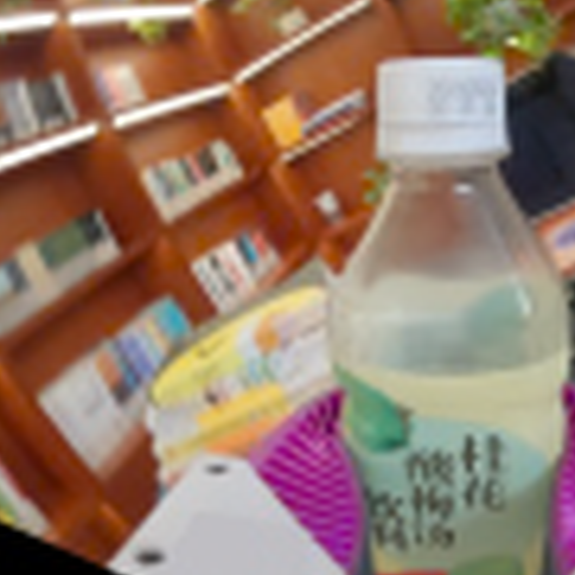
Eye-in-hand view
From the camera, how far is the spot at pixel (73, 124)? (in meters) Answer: 1.76 metres.
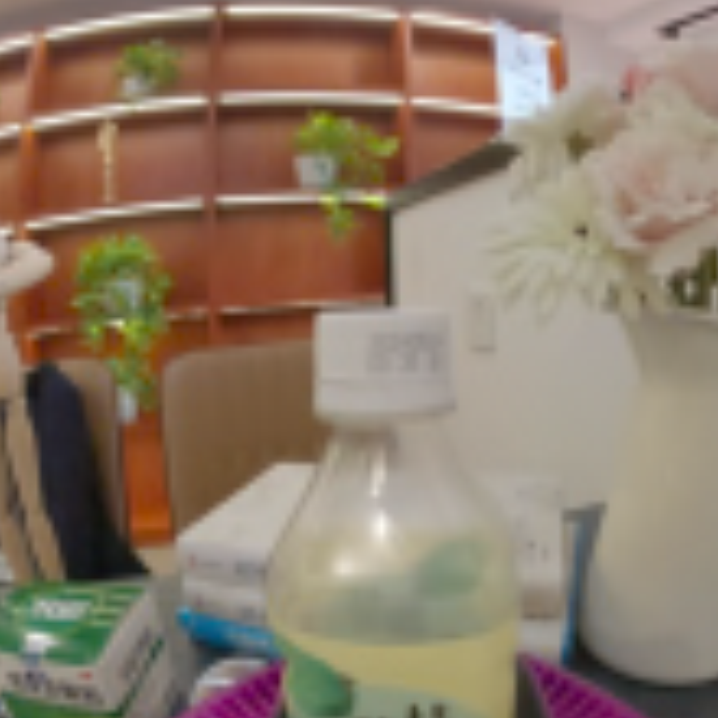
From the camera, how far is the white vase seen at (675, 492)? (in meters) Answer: 0.26 metres.
